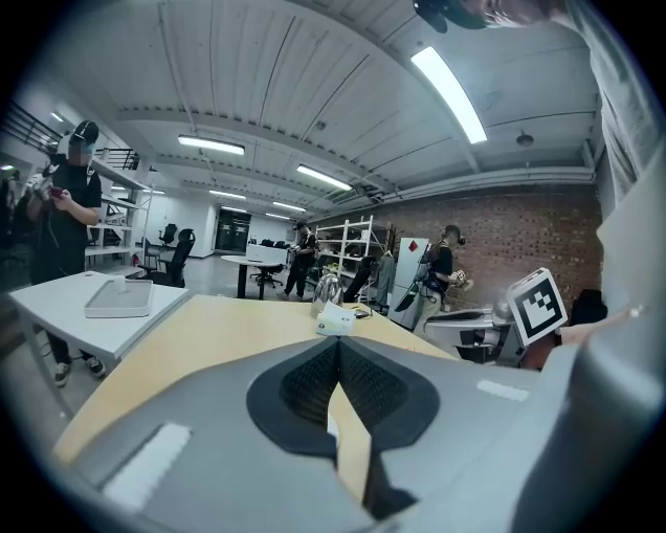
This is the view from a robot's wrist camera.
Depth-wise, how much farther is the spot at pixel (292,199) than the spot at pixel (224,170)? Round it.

2.0 m

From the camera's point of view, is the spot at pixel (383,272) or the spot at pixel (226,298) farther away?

the spot at pixel (383,272)

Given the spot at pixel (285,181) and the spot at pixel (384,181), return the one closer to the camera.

the spot at pixel (384,181)

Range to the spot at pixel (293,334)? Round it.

0.5 m

